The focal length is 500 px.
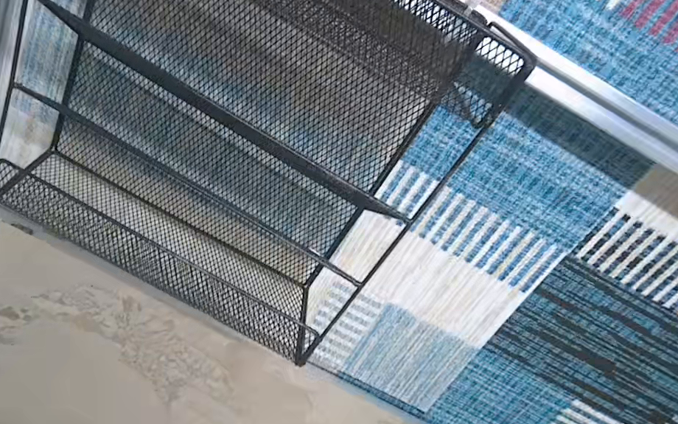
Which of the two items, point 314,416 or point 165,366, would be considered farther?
point 314,416

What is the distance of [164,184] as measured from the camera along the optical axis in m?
0.529

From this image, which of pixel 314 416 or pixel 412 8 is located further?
pixel 314 416

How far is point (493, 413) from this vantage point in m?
0.693

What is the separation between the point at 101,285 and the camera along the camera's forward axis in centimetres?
50.4

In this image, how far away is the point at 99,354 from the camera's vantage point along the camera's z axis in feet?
1.416

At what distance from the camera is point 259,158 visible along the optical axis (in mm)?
532

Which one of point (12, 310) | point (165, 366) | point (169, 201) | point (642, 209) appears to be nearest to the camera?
point (12, 310)

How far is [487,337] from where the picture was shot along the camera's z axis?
2.128 feet

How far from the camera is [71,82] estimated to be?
18.41 inches

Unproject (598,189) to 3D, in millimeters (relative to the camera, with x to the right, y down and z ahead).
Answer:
(254, -19, 578)

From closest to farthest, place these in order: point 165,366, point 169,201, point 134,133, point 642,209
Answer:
1. point 165,366
2. point 134,133
3. point 169,201
4. point 642,209

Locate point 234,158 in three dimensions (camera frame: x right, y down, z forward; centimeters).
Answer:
(-11.7, -5.3, 52.8)

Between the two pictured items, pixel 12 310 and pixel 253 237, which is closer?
pixel 12 310

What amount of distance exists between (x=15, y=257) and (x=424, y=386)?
519 millimetres

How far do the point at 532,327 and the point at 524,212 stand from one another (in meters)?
0.145

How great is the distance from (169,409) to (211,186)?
22.6 cm

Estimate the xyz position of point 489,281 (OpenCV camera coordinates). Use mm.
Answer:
(165, 77, 619)

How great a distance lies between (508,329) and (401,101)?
310 mm

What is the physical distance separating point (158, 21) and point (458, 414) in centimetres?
58.0

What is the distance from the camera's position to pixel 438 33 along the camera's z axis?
45.9cm

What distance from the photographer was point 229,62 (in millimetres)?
474

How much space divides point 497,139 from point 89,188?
43.1 cm
